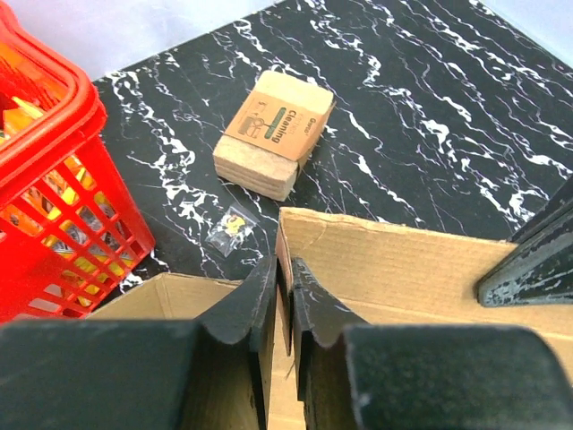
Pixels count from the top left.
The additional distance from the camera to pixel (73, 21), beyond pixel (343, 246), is 12.2 inches.
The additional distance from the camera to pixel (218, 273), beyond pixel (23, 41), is 7.3 inches.
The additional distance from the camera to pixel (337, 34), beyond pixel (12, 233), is 13.8 inches.
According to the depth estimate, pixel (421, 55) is 21.6 inches from the camera.
